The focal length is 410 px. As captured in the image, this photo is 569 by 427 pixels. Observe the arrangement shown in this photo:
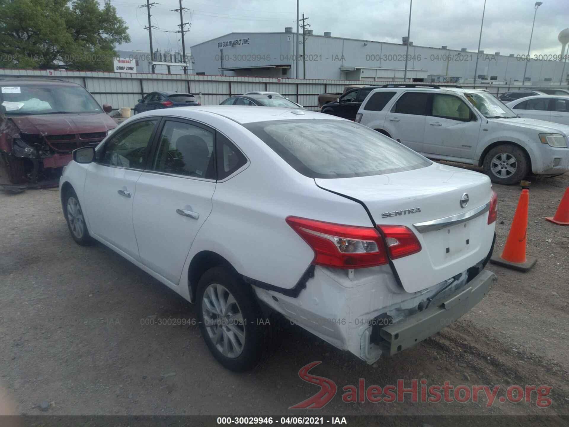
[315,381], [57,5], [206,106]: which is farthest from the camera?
[57,5]

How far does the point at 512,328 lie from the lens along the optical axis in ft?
11.1

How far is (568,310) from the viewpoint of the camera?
12.1ft

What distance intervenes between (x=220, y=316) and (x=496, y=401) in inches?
72.6

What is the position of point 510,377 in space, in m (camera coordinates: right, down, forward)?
(1.54, 1.12, 2.81)

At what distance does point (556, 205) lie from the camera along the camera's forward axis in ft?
23.1

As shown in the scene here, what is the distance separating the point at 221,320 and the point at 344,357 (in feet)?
3.17

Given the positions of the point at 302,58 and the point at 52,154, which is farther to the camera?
the point at 302,58

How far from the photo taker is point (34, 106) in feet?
25.6

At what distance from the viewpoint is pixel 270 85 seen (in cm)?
2708

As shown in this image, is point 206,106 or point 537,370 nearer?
point 537,370

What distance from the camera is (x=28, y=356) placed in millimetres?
2988

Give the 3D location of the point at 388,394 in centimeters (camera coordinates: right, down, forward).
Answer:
(67, 117, 267)

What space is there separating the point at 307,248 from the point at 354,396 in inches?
46.4

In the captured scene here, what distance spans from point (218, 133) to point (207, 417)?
5.92ft

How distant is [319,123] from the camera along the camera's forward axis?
325cm

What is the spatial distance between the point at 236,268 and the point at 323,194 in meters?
0.72

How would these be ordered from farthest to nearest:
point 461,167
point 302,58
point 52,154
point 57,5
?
1. point 302,58
2. point 57,5
3. point 461,167
4. point 52,154

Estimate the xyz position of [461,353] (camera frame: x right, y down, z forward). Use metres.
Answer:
(1.31, 1.04, 3.05)

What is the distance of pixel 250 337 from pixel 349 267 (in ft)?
2.90

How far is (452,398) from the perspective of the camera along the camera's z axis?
8.67 feet

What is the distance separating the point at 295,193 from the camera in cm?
226

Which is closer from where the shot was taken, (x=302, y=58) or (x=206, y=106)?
(x=206, y=106)
